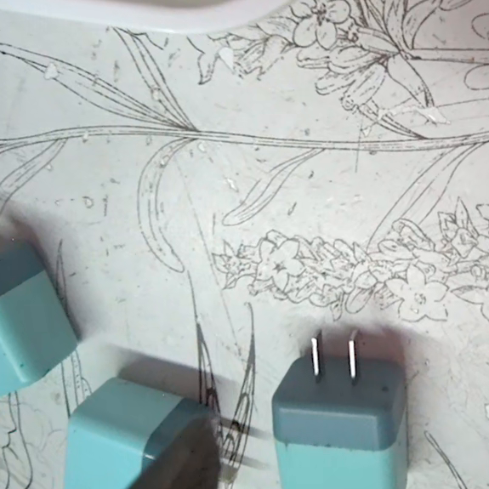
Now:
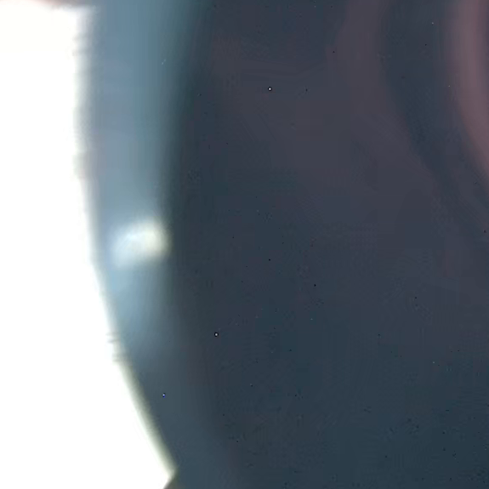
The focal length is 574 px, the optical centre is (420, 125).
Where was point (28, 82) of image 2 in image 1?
out of view
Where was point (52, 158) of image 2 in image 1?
out of view
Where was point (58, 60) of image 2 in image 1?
out of view
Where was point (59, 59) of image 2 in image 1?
out of view
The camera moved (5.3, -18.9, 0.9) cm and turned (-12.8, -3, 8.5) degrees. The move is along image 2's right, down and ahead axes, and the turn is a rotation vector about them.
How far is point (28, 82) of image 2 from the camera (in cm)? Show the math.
Match in image 1: out of view, so can't triangulate
Depth ≈ 11.1 cm
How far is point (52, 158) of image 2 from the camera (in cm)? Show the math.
Match in image 1: out of view, so can't triangulate
Depth ≈ 11.7 cm
